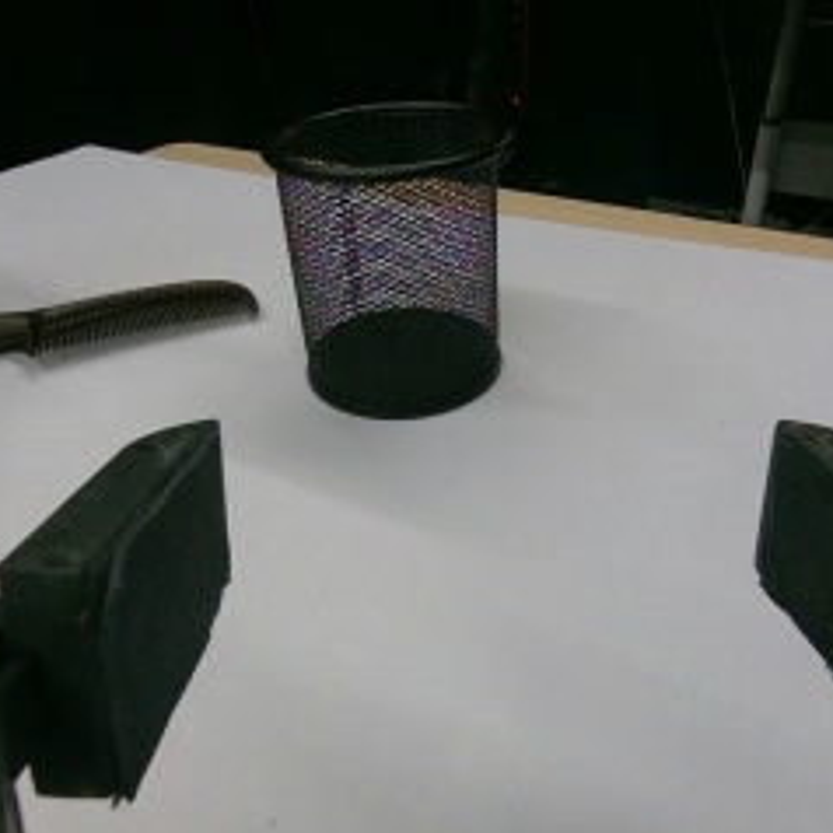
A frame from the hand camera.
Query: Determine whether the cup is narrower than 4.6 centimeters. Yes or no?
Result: no
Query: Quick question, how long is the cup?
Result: about 12.8 centimeters
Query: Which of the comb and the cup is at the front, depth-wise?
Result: the cup
